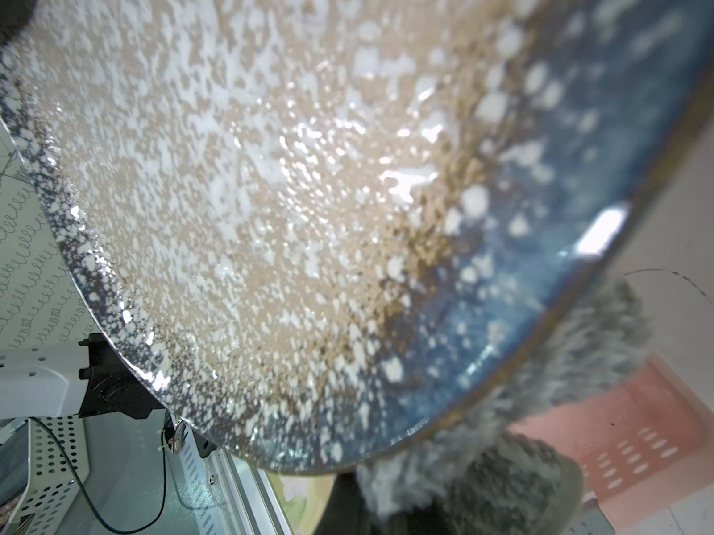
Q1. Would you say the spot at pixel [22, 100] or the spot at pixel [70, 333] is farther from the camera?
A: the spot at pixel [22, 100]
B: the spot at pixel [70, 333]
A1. B

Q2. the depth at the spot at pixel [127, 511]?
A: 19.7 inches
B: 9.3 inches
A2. A

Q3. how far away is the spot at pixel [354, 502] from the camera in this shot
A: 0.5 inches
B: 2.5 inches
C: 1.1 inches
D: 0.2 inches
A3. B

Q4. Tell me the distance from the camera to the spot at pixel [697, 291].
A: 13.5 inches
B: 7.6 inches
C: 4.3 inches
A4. B

